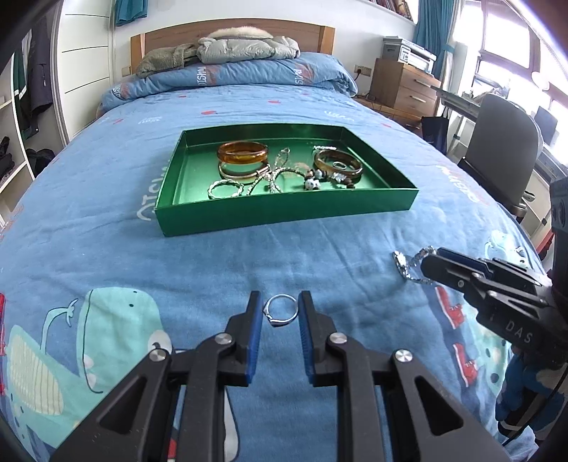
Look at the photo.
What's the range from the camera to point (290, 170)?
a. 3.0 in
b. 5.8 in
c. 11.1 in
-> c.
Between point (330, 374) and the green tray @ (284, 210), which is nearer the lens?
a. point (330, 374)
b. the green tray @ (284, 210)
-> a.
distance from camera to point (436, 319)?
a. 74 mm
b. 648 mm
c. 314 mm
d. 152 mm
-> d.
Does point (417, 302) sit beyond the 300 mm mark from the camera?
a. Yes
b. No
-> b.
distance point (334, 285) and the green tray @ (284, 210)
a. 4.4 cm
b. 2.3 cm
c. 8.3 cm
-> c.
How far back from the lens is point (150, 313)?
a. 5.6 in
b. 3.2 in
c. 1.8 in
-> a.
